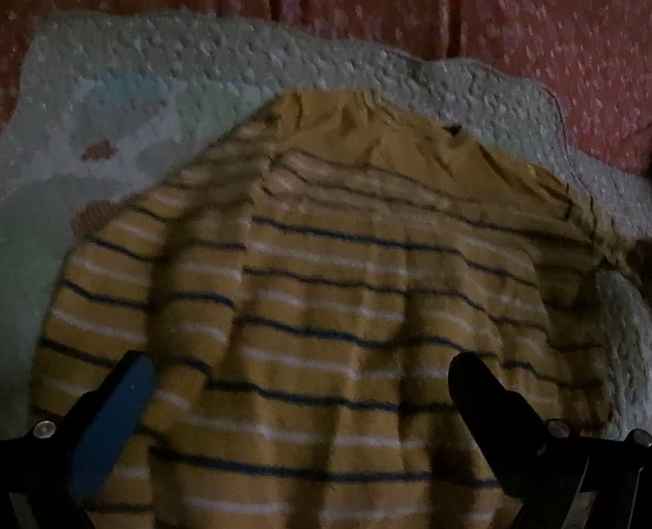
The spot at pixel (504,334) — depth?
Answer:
~209 mm
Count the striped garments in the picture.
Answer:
One.
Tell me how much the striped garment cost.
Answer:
Can't tell from the photo.
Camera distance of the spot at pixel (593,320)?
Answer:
~248 mm
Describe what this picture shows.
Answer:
In dim light, a mustard-yellow top with dark and pale stripes lies on a pale quilted cloth over a reddish fabric, with two dark gripper fingers at the bottom edge.
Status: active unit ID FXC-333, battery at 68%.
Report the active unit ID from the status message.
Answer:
FXC-333.
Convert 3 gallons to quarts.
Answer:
3 gallons is 12 quarts.
